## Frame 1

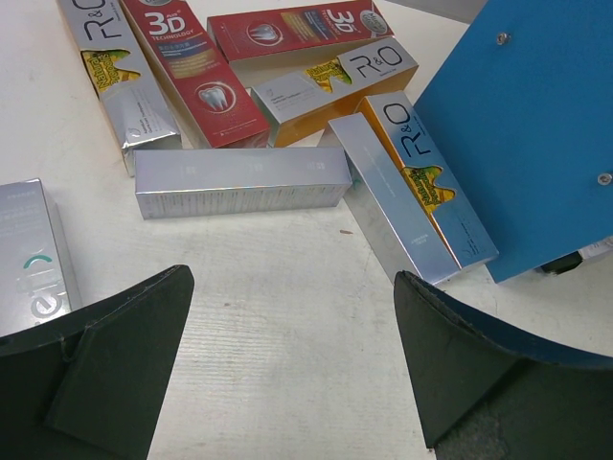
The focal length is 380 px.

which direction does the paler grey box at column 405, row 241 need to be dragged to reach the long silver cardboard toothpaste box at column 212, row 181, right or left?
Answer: left
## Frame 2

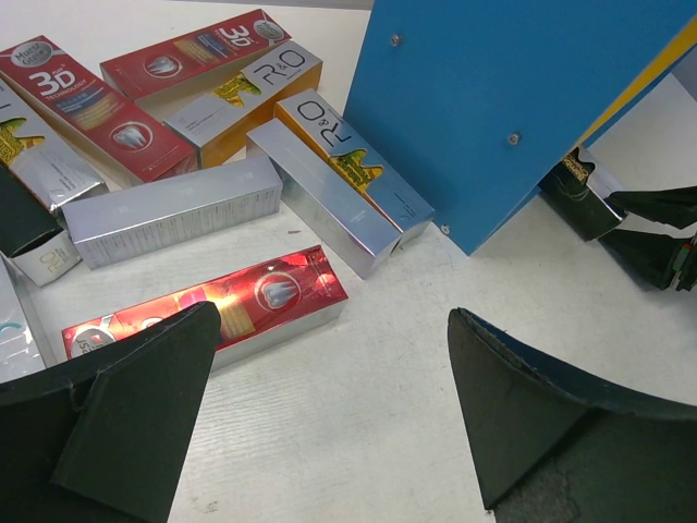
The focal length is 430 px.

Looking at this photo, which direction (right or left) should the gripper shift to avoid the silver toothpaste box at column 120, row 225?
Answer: right
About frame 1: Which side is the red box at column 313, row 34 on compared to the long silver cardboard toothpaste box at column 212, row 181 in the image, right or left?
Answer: right
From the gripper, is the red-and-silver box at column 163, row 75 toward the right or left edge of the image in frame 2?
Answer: left
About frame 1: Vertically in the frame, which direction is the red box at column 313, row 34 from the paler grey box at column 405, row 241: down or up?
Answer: up
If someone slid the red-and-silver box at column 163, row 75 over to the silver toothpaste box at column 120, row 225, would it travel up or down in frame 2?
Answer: down
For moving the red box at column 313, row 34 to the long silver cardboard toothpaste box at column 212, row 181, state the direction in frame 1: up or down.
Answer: down
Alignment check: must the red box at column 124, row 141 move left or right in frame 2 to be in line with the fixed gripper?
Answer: right
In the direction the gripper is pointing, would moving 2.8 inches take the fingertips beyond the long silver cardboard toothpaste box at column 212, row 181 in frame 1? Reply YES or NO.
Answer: NO
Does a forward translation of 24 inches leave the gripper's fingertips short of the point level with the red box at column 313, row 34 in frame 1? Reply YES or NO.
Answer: NO
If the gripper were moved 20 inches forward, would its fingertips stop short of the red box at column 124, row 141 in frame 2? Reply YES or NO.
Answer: NO
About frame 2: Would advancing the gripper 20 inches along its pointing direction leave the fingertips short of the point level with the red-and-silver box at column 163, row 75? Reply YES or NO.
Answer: NO
